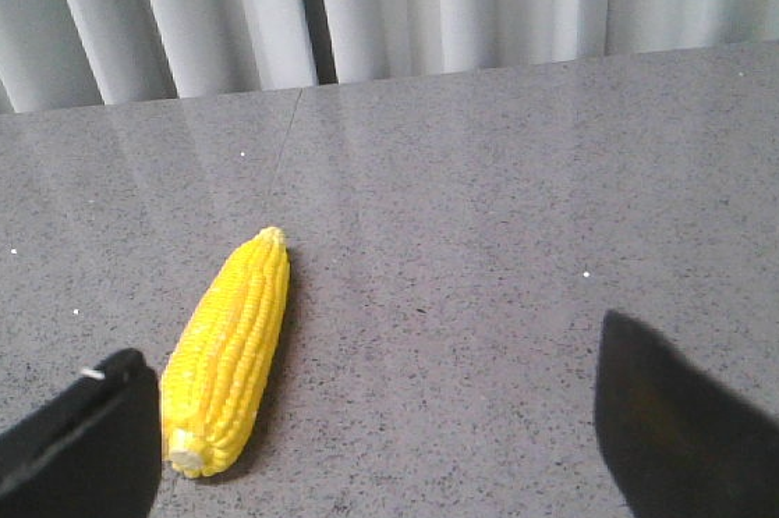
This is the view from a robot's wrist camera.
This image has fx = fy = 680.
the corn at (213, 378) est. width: 1.9in
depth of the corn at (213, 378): 13.1in
